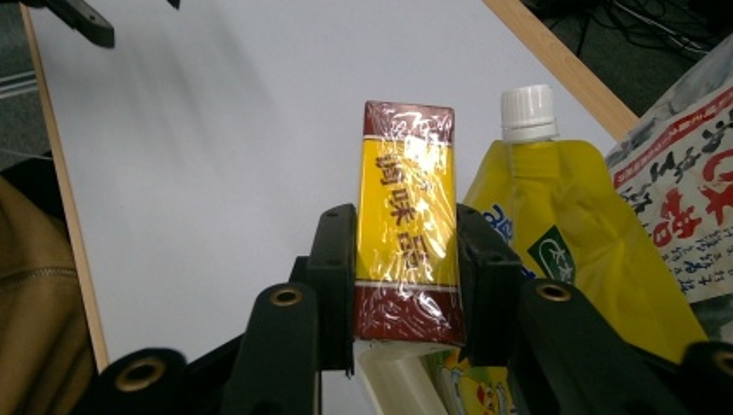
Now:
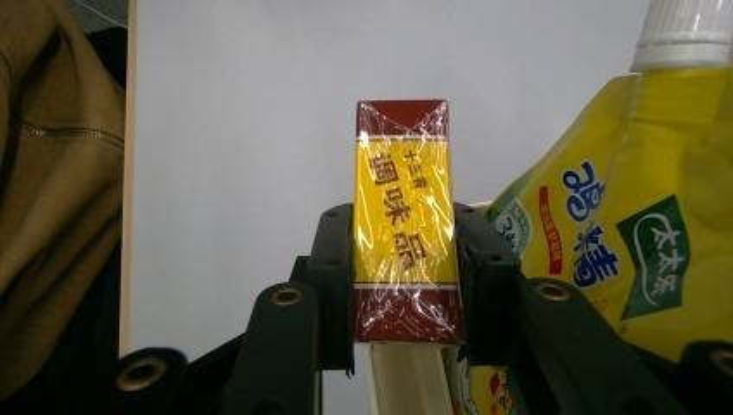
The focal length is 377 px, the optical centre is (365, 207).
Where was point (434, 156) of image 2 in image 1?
moved
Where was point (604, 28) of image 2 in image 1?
[480, 66]
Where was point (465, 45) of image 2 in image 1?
hidden
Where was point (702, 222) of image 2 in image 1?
[574, 242]
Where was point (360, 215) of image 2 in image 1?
moved
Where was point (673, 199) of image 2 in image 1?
[555, 228]
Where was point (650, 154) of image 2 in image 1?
[533, 200]
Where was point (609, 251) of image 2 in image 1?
[528, 270]
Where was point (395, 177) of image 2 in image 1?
moved
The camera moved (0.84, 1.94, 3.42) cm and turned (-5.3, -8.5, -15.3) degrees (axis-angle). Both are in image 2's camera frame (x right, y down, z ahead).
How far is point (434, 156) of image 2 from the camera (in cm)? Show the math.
Match in image 1: it moved, so can't triangulate
Estimated depth ≈ 10.5 cm
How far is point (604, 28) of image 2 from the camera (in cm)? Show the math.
Match in image 1: (480, 66)
Lens distortion: small
With the camera's turn undone = (480, 66) rotated by (5.3, 8.5, 15.3) degrees = (592, 62)
Disparity in y = 62 − 28 = 34 px
Pixels from centre = 62 − 207 = -145 px
Depth = (focal length × move down − pixels from centre × move ahead) / disparity = (377 × 1.94 − (-145) × 3.42) / 34 = (731.38 − (-495.9)) / 34 = 1227.28 / 34 = 36.1 cm
